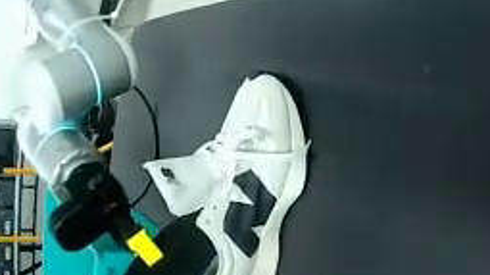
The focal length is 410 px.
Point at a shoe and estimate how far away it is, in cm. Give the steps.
Position in the image: (245, 179)
Opposite edges: (178, 215), (306, 174)
Apparent size = √((306 − 178)² + (215 − 174)²) = 134 px
Actual size ≈ 15.1 cm
Depth = focal length × actual size / apparent size = 410 × 15.1 / 134 = 46.2 cm
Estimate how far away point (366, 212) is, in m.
0.397
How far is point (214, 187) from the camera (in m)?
0.438
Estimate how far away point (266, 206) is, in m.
0.452
